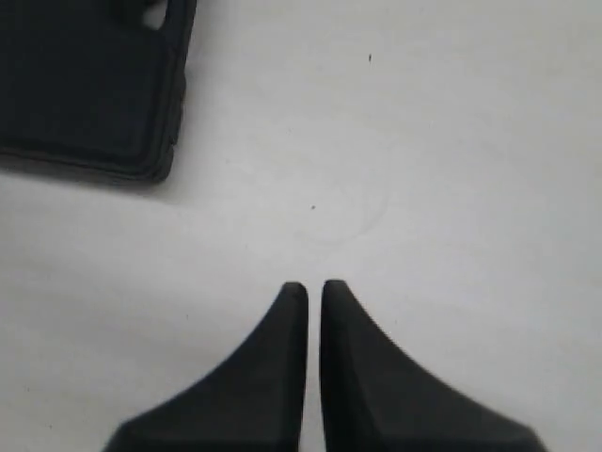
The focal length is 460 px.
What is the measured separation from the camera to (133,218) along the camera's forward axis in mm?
324

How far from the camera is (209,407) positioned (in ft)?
0.202

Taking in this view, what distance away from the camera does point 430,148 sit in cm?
33.8

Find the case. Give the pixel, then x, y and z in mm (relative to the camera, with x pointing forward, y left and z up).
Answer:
(84, 84), at (277, 127, 73)

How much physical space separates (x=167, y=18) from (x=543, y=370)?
0.337 metres

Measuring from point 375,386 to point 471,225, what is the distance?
0.286 meters

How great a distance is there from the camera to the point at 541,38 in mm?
349

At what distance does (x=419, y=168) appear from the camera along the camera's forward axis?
336 millimetres

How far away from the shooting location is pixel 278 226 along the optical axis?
1.072 feet

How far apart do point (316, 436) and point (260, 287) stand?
105 millimetres

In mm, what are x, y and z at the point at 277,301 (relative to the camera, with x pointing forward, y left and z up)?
(102, 5, -21)

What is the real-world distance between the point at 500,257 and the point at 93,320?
0.284 metres

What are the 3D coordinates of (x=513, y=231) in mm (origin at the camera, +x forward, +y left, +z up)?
(332, -152, -16)

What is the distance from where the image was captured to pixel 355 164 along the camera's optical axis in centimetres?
33.4

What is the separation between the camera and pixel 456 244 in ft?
1.081
